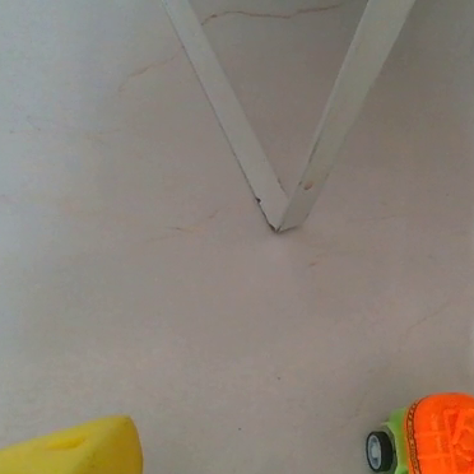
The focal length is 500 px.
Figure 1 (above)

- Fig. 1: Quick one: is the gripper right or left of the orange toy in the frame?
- left
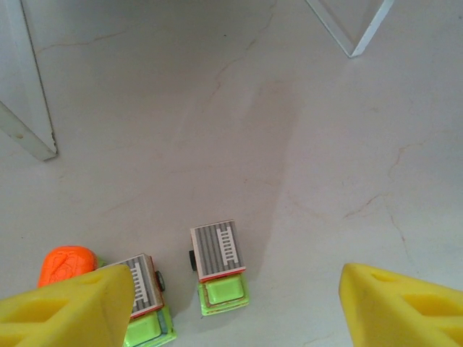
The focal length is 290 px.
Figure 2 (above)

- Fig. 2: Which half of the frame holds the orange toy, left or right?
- left
